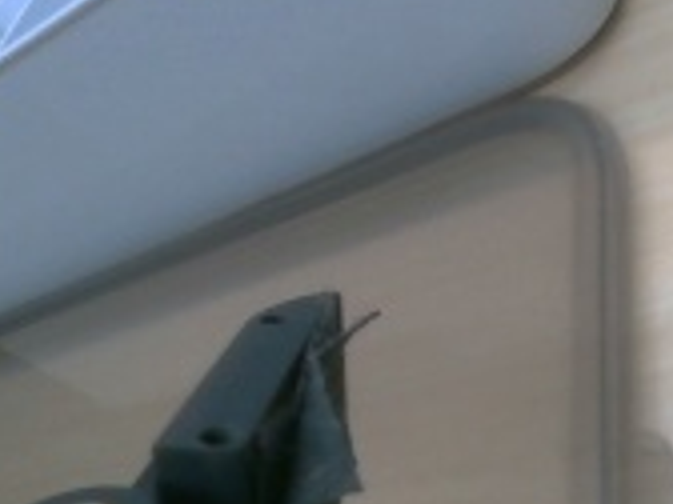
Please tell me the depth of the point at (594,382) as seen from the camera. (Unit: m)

0.168 metres.

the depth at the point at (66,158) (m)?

0.276 metres.

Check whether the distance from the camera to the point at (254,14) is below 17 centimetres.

No.

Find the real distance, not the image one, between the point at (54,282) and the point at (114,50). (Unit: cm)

12.8 centimetres.

